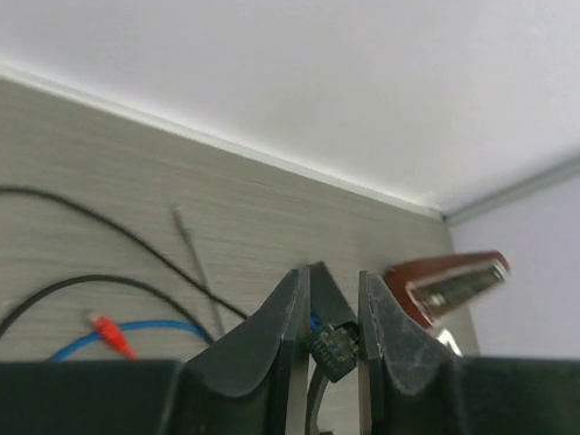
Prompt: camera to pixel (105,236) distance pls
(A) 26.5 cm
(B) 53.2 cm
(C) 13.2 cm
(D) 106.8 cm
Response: B

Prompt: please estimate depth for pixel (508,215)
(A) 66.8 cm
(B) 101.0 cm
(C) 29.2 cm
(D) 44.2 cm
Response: B

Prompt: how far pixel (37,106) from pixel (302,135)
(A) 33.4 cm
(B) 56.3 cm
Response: A

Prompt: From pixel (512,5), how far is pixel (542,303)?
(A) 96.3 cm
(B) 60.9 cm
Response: B

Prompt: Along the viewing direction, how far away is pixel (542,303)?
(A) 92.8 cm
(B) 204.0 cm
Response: A

